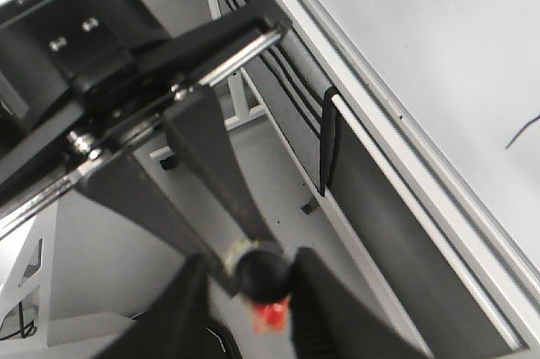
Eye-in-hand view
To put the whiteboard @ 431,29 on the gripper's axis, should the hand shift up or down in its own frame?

up

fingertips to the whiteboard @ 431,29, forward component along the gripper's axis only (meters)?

0.193 m

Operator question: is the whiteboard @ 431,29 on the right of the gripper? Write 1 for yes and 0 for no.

1

